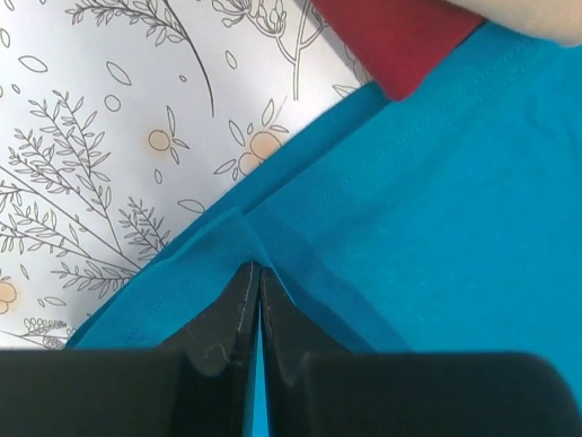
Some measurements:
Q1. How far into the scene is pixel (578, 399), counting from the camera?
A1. 228mm

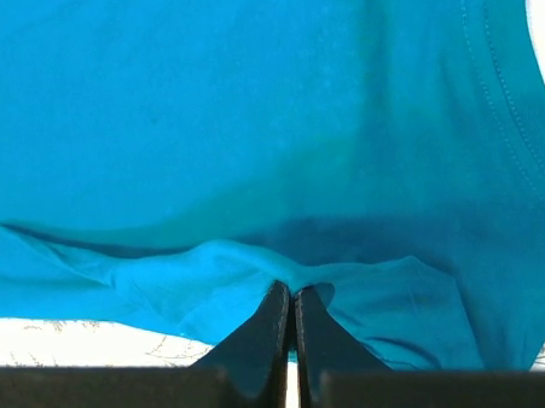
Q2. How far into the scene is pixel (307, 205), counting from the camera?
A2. 254mm

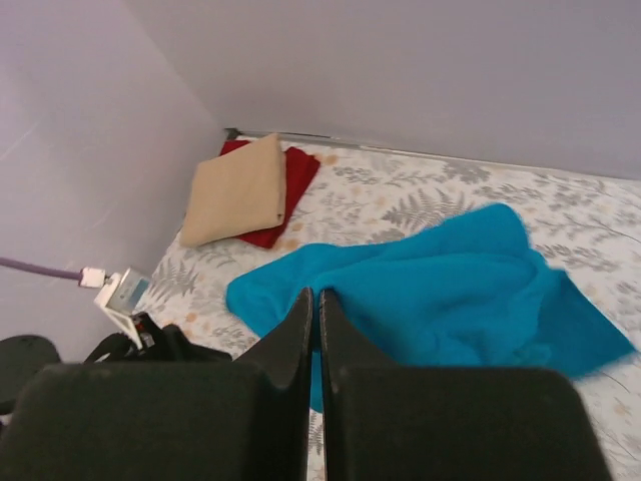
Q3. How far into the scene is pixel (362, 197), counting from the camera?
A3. 739mm

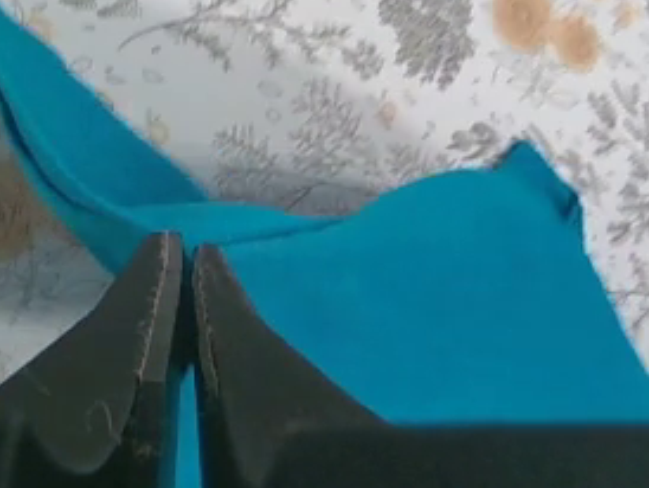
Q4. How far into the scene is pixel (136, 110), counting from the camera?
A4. 368mm

